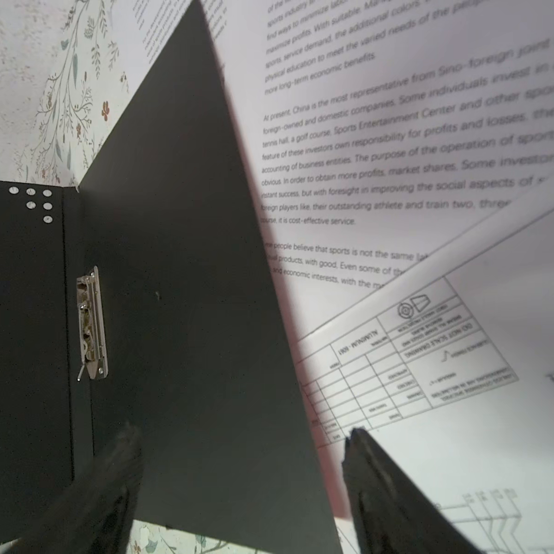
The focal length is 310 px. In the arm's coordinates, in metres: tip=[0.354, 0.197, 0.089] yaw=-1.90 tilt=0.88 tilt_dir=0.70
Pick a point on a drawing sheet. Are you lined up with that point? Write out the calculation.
Drawing sheet: at (509, 366)
Going straight down, the gripper lands at: (348, 379)
Offset right in the image ~ 0.056 m
Offset up in the image ~ 0.018 m
Image right, in the arm's axes = (cos(yaw), sin(yaw)) = (cos(-1.90), sin(-1.90)) = (-0.323, -0.946)
Image up, in the arm's axes = (-sin(yaw), cos(yaw)) = (0.946, -0.323)
Move = offset right * image right + offset up * image up = 0.056 * (-0.323, -0.946) + 0.018 * (0.946, -0.323) = (-0.001, -0.059) m
Target = tip + move = (0.354, 0.197) + (-0.001, -0.059) = (0.353, 0.138) m
Distance to move = sqrt((-0.001)**2 + (-0.059)**2) = 0.059 m
Lined up (within 0.02 m)? 0.059 >= 0.02, so no
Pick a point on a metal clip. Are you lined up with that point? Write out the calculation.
Metal clip: at (94, 356)
Going straight down, the gripper lands at: (348, 379)
Offset right in the image ~ -0.261 m
Offset up in the image ~ -0.045 m (measured parallel to the ground, though from here the point appears above the landing spot)
Image right, in the arm's axes = (cos(yaw), sin(yaw)) = (cos(-1.90), sin(-1.90)) = (-0.323, -0.946)
Image up, in the arm's axes = (-sin(yaw), cos(yaw)) = (0.946, -0.323)
Move = offset right * image right + offset up * image up = -0.261 * (-0.323, -0.946) + (-0.045) * (0.946, -0.323) = (0.042, 0.261) m
Target = tip + move = (0.354, 0.197) + (0.042, 0.261) = (0.396, 0.458) m
Distance to move = sqrt(0.042**2 + 0.261**2) = 0.264 m
Lined up (within 0.02 m)? 0.264 >= 0.02, so no
